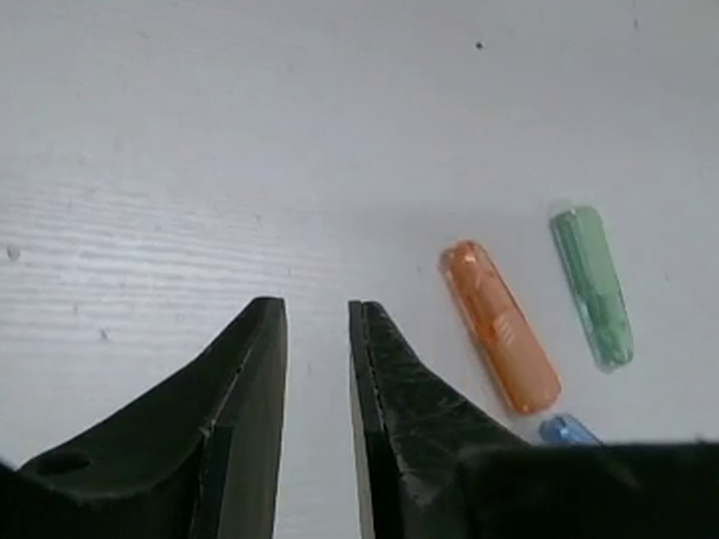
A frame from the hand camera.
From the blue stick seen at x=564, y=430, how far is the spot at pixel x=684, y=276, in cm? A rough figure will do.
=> 16 centimeters.
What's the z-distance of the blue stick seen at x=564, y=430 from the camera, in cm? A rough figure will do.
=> 37 centimeters.
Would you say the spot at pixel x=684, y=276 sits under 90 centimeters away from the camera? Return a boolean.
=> True
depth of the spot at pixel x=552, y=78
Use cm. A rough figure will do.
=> 45 centimeters.
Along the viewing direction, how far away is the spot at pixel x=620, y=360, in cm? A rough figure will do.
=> 40 centimeters.
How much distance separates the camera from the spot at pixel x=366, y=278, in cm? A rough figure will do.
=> 34 centimeters.
